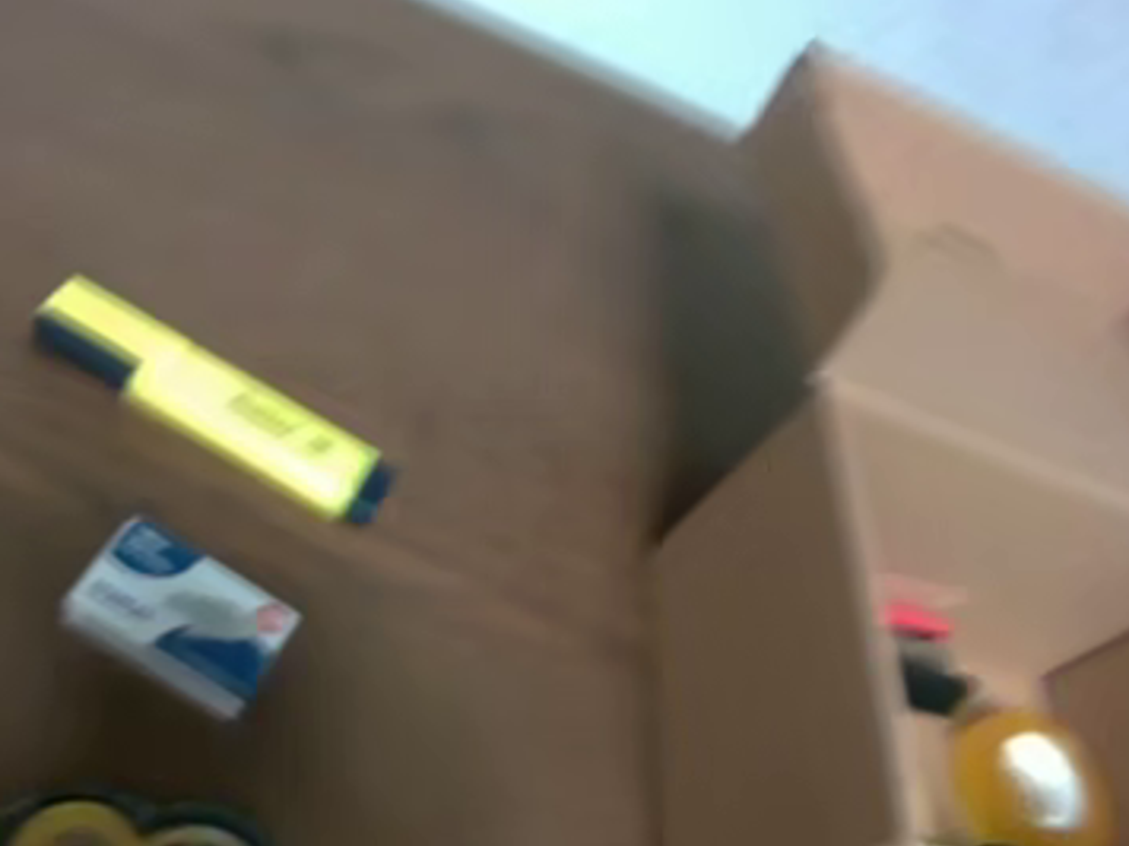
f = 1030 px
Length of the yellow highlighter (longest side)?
around 11.4 centimeters

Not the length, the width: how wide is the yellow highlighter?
around 2.5 centimeters

